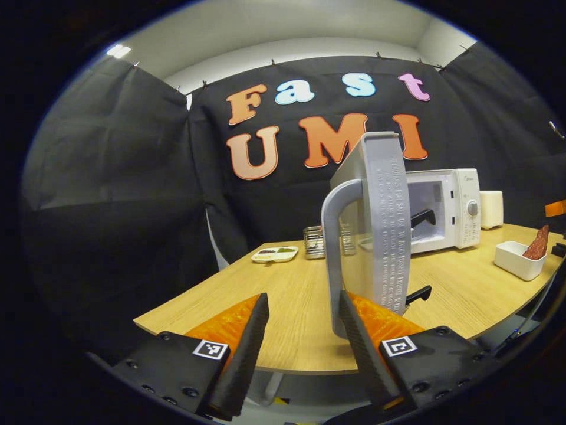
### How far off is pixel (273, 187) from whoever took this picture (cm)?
~101.4 cm.

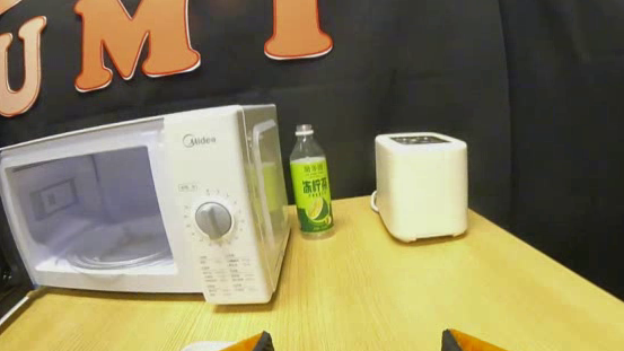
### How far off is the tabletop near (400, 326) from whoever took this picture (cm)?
~31.6 cm.

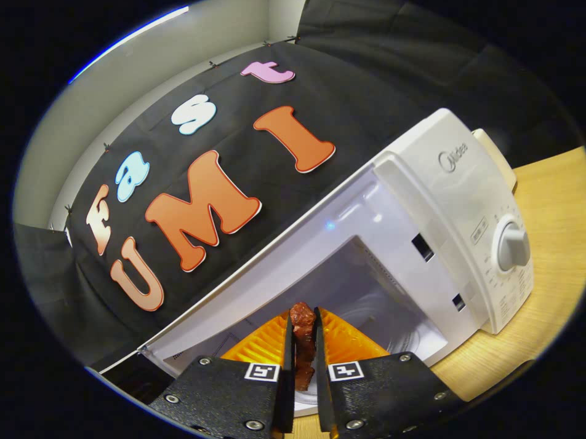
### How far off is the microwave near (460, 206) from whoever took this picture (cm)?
~8.2 cm.

